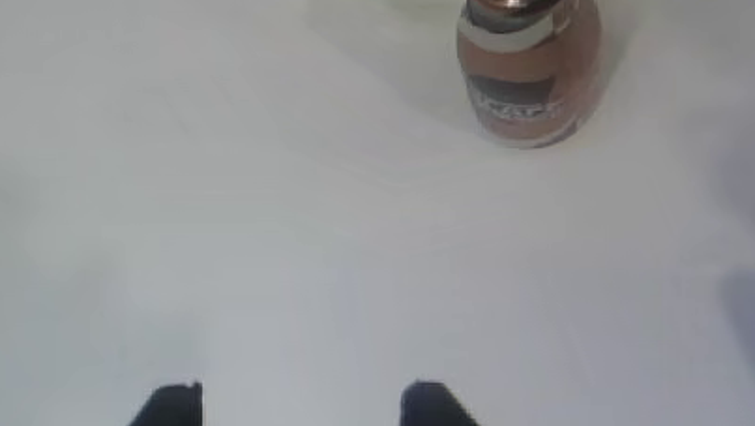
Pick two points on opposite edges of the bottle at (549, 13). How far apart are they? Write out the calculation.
Real span ≈ 5.3 cm
Edges: (461, 13), (598, 13)
Apparent span = 598 - 461 = 137 px
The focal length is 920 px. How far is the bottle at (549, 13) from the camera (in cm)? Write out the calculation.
Depth = focal length · real span / apparent span = 920 · 5.3 / 137 = 35.6 cm
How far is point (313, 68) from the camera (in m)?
0.482
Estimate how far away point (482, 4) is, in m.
0.323
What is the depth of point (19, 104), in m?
0.533
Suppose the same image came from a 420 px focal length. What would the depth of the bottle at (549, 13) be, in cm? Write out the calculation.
Depth = focal length · real span / apparent span = 420 · 5.3 / 137 = 16.2 cm
